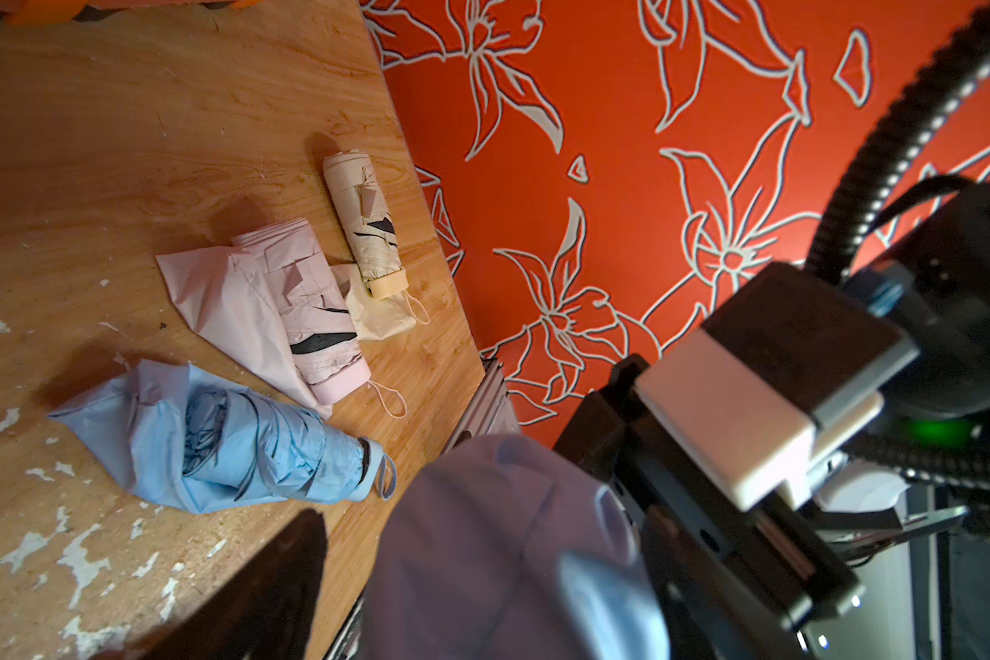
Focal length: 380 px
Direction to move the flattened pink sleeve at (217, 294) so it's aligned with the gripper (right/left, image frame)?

right

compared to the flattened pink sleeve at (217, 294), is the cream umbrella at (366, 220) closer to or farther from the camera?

farther

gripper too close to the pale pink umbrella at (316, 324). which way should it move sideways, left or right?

right

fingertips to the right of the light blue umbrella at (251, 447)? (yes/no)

yes

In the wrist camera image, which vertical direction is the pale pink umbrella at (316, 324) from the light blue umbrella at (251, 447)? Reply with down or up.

up

